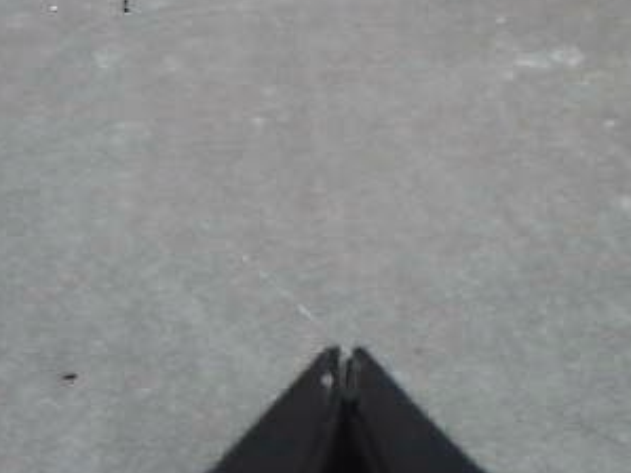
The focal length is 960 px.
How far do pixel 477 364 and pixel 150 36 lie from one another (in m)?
0.240

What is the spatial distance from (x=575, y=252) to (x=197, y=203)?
131mm

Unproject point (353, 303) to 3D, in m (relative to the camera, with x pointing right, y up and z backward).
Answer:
(0.012, -0.021, -0.298)

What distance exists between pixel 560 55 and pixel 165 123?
17.9cm

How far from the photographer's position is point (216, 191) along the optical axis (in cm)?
34.4

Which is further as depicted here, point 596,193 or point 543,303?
point 596,193

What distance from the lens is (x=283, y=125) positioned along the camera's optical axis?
0.380 meters

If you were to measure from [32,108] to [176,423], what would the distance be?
0.179 meters

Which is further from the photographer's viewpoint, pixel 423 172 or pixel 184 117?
pixel 184 117

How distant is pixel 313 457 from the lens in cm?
10.1

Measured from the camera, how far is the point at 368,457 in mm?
101

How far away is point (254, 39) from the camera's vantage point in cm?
43.7

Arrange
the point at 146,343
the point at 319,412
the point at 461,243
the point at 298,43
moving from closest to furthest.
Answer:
1. the point at 319,412
2. the point at 146,343
3. the point at 461,243
4. the point at 298,43

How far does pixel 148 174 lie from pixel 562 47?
7.90 inches

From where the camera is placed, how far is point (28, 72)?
1.350ft

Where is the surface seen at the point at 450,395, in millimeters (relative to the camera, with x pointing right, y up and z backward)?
(38, -44, -268)

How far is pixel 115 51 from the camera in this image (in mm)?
427

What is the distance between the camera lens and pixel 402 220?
1.086 ft

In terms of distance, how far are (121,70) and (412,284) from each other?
18.0 cm

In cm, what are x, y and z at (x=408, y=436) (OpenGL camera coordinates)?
(1.0, -2.1, -10.4)

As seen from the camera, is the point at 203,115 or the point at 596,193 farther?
the point at 203,115

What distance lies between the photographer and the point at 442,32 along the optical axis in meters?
0.442

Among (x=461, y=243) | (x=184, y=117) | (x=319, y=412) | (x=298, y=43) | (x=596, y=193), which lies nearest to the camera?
(x=319, y=412)
